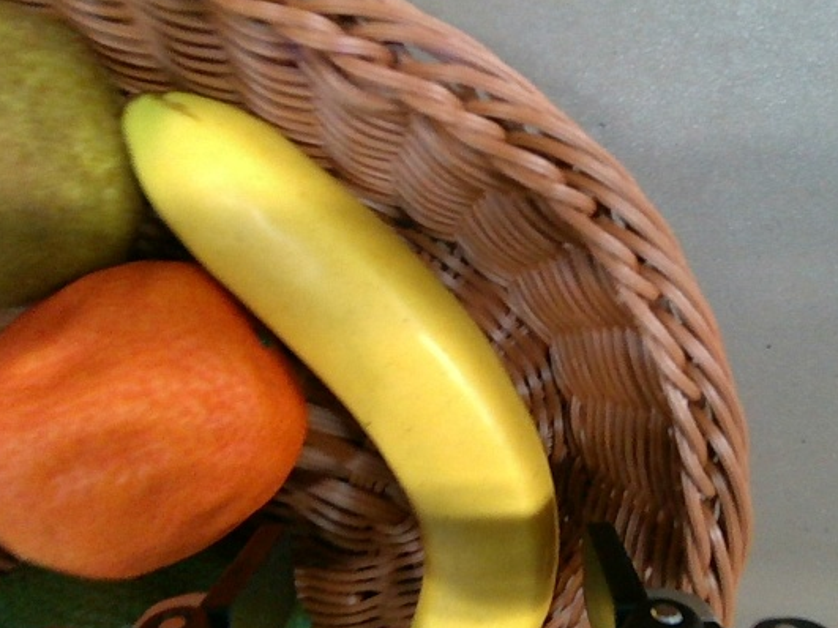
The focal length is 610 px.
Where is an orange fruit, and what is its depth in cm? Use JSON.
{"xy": [120, 415], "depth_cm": 12.2}
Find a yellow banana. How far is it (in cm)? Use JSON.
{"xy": [396, 365], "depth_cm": 13.6}
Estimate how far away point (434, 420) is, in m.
0.139
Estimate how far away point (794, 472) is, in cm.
20.8
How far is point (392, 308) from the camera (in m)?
0.135
